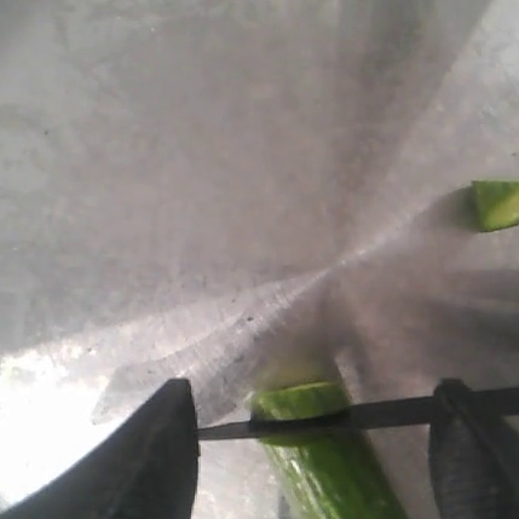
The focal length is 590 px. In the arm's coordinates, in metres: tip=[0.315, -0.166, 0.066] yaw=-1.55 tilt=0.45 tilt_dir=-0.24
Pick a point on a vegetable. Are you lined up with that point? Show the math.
Vegetable: at (329, 484)
Where the gripper would land: (299, 398)
Error right in the image: about 0.007 m
Error up in the image: about -0.019 m
Image right, in the arm's axes = (cos(yaw), sin(yaw)) = (cos(-1.55), sin(-1.55)) = (0.021, -1.000)
Image up, in the arm's axes = (-sin(yaw), cos(yaw)) = (1.000, 0.021)
Move = error right * image right + error up * image up = 0.007 * (0.021, -1.000) + (-0.019) * (1.000, 0.021) = (-0.019, -0.007) m
Goal = tip + move = (0.315, -0.166) + (-0.019, -0.007) = (0.296, -0.173) m
Distance to move = sqrt((-0.019)^2 + (-0.007)^2) = 0.02025 m
Lined up (within 0.02 m)? 0.02025 >= 0.02, so no
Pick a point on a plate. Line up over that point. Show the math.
Plate: at (165, 183)
Where the gripper would land: (299, 398)
Error right in the image: about -0.036 m
Error up in the image: about 0.058 m
Image right, in the arm's axes = (cos(yaw), sin(yaw)) = (cos(-1.55), sin(-1.55)) = (0.021, -1.000)
Image up, in the arm's axes = (-sin(yaw), cos(yaw)) = (1.000, 0.021)
Move = error right * image right + error up * image up = -0.036 * (0.021, -1.000) + 0.058 * (1.000, 0.021) = (0.057, 0.037) m
Goal = tip + move = (0.315, -0.166) + (0.057, 0.037) = (0.372, -0.129) m
Distance to move = sqrt(0.057^2 + 0.037^2) = 0.068 m
Lined up before moving (within 0.02 m)? 0.068 >= 0.02, so no
